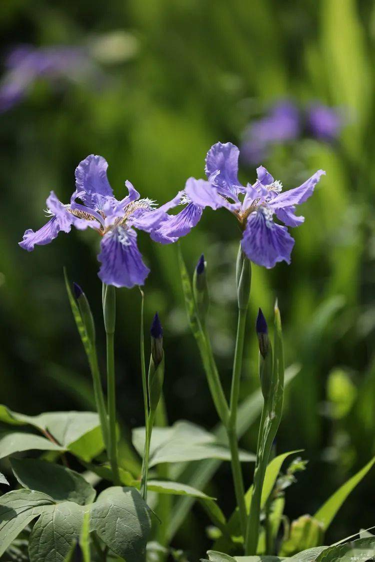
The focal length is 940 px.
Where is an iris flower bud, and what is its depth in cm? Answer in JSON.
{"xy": [156, 365], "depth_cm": 67.1}
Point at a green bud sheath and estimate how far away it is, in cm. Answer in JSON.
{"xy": [201, 290], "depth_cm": 70.0}
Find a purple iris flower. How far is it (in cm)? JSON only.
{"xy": [242, 206], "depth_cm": 68.0}
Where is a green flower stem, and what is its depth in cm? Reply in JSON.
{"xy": [233, 419], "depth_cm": 70.3}
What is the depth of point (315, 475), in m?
1.049
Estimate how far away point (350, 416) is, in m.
1.018
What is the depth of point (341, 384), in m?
1.018
